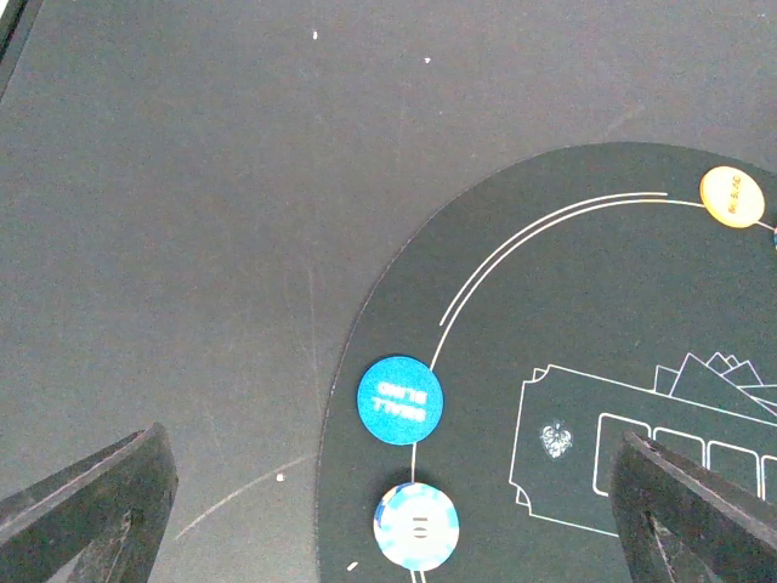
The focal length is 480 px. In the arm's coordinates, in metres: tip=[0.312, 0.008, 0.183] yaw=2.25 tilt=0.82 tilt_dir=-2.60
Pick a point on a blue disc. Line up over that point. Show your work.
Blue disc: at (401, 391)
Spot straight below the gripper: (348, 470)
Error right in the image ~ 0.028 m
Error up in the image ~ 0.042 m
Image right, in the arm's axes = (cos(yaw), sin(yaw)) = (cos(2.25), sin(2.25)) = (-0.628, 0.778)
Image up, in the arm's axes = (-sin(yaw), cos(yaw)) = (-0.778, -0.628)
Move = error right * image right + error up * image up = 0.028 * (-0.628, 0.778) + 0.042 * (-0.778, -0.628) = (-0.050, -0.005) m
Target = tip + move = (0.312, 0.008) + (-0.050, -0.005) = (0.262, 0.003) m
Length of the move = sqrt((-0.050)**2 + (-0.005)**2) = 0.050 m
Lined up before the move (within 0.02 m)? 0.050 >= 0.02, so no
